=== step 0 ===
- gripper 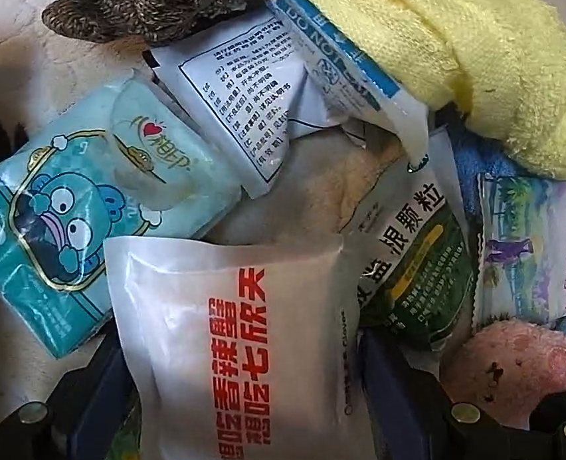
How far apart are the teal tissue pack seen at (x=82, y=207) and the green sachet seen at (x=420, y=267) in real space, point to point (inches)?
4.0 inches
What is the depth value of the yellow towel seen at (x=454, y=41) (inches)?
3.0 inches.
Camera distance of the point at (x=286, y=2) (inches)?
Roughly 3.4 inches from the viewpoint.
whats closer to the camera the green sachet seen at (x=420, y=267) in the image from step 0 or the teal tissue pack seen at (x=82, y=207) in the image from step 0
Looks like the teal tissue pack.
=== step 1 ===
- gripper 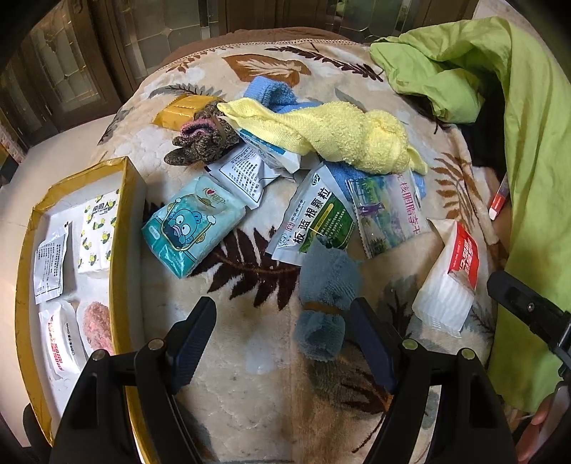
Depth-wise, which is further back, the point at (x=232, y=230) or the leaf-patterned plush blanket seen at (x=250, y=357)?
The point at (x=232, y=230) is farther.
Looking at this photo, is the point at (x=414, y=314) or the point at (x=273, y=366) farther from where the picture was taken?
The point at (x=414, y=314), by depth.
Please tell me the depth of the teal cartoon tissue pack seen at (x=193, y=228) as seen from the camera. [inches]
I'd say 5.9 inches.
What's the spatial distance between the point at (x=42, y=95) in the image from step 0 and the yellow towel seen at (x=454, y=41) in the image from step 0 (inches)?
That's roughly 5.2 inches.
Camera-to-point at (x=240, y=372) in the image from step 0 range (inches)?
I'd say 3.9 inches.
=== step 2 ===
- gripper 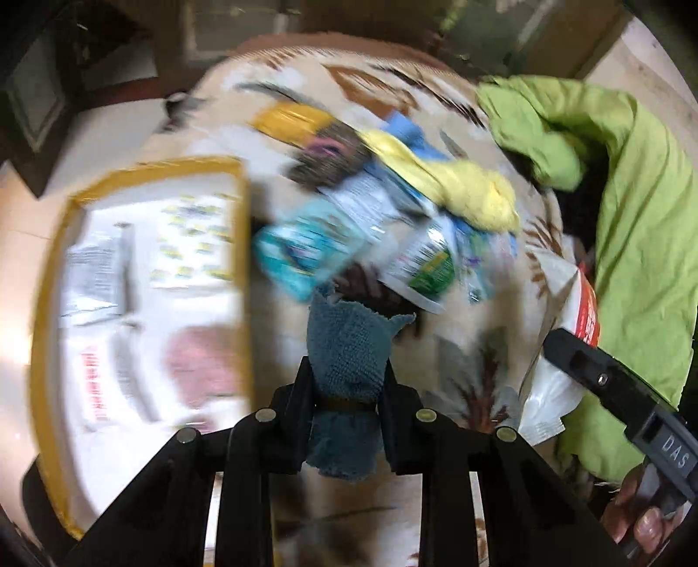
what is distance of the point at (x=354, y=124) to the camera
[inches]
It's 10.2 inches away.
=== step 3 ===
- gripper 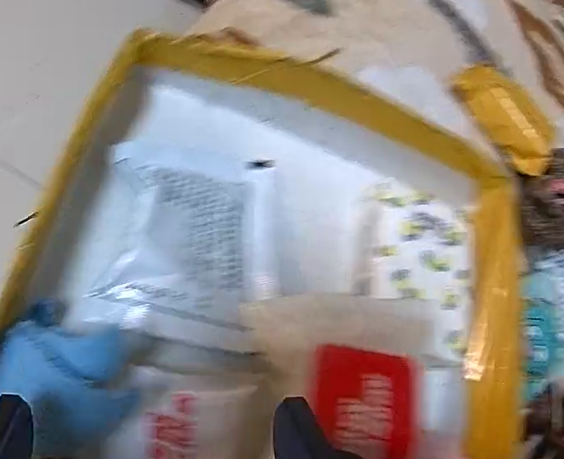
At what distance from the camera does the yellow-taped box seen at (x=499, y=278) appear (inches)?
The yellow-taped box seen at (x=499, y=278) sits about 8.3 inches away.
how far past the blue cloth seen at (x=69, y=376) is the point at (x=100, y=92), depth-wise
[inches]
by 1.8 inches
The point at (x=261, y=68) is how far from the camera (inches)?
8.0 inches.
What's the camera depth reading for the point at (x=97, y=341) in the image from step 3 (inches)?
The depth is 5.2 inches.
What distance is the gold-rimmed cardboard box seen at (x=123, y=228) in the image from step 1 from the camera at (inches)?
I'd estimate 5.1 inches.
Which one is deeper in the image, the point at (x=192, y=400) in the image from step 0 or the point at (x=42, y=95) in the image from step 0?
The point at (x=42, y=95) in the image from step 0 is further away.
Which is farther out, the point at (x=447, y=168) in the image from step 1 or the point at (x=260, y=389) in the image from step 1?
The point at (x=447, y=168) in the image from step 1 is farther.
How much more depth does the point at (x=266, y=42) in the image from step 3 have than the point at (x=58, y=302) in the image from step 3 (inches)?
The point at (x=266, y=42) in the image from step 3 is 4.4 inches farther back.
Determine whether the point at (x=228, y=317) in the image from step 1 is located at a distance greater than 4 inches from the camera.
yes
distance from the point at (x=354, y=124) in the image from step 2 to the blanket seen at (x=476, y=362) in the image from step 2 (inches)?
My estimate is 10.9 inches.
